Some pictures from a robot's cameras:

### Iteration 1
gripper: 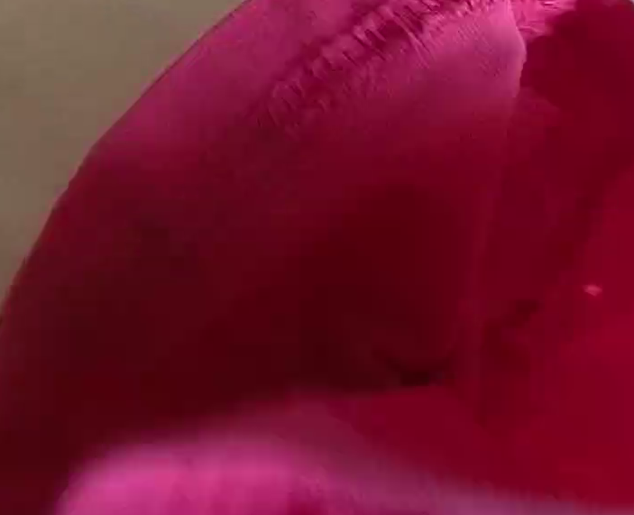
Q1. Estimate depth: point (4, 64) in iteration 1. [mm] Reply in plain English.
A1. Point (4, 64) in iteration 1 lies at roughly 170 mm from the camera.


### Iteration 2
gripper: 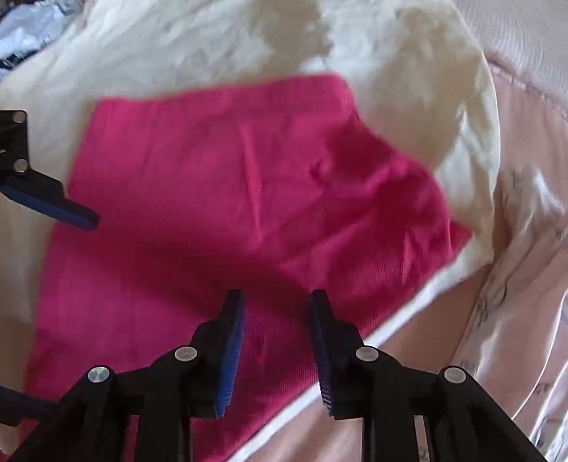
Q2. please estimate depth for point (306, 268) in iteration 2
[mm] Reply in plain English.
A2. Point (306, 268) in iteration 2 appears at a camera distance of 150 mm.


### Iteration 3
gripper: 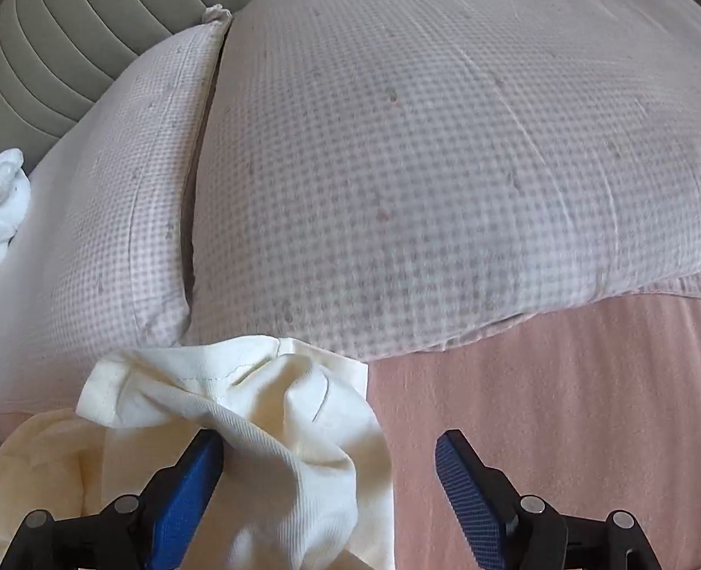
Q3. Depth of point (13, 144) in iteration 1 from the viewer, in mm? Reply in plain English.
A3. From the lens, point (13, 144) in iteration 1 is about 162 mm away.

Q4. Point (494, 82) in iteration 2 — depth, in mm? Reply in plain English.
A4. Seen from the camera, point (494, 82) in iteration 2 lies at a depth of 204 mm.

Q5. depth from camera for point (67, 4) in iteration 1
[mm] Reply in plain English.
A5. The distance between the camera and point (67, 4) in iteration 1 comes out to 180 mm.

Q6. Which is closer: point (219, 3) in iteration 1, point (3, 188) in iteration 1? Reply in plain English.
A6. Looking at point (219, 3) in iteration 1 and point (3, 188) in iteration 1, what sits nearer the lens is point (3, 188) in iteration 1.

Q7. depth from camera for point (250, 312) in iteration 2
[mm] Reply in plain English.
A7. Along the camera's viewing axis, point (250, 312) in iteration 2 is 146 mm out.

